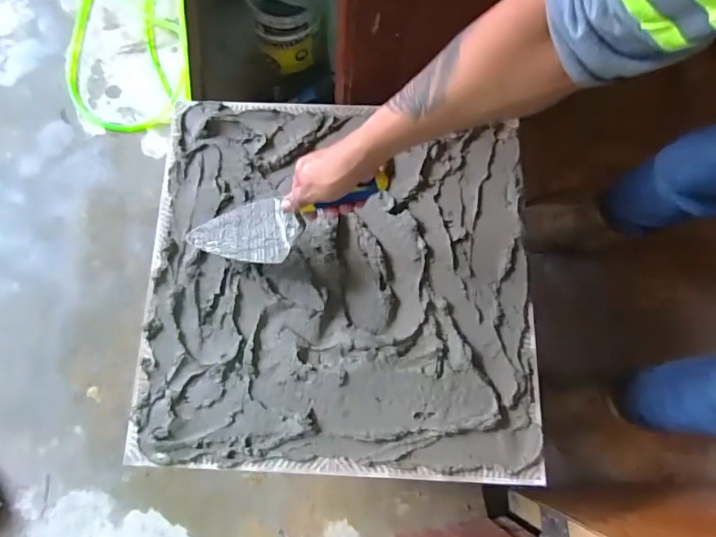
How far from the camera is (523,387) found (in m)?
0.697

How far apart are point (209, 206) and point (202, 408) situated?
31.2 centimetres

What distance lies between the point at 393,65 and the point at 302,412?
23.20 inches

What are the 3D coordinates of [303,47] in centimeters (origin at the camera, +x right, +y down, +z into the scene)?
(-12.8, -51.5, 107.9)

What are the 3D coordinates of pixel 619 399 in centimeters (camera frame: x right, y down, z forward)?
(48.9, 24.7, 91.5)

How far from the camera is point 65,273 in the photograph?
100.5cm

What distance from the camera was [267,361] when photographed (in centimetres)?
68.7

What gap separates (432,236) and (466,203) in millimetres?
84

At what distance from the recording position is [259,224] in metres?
0.661

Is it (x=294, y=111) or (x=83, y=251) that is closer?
(x=294, y=111)

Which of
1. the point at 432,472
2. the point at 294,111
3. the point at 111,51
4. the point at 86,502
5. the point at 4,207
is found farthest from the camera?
the point at 111,51

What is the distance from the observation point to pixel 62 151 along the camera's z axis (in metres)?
1.049

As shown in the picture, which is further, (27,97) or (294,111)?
(27,97)

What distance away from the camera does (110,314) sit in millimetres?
976

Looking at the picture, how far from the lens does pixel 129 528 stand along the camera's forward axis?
0.884 metres

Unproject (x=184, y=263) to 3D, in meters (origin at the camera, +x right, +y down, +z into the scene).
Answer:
(-0.270, -0.007, 0.705)

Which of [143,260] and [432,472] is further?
[143,260]

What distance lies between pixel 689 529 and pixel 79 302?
1.155 m

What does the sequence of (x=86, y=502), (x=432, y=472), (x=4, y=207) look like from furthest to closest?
1. (x=4, y=207)
2. (x=86, y=502)
3. (x=432, y=472)

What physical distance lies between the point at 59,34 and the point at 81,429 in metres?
0.969

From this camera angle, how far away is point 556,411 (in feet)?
3.478

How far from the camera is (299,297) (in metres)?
0.699

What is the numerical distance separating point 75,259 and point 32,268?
0.090 meters
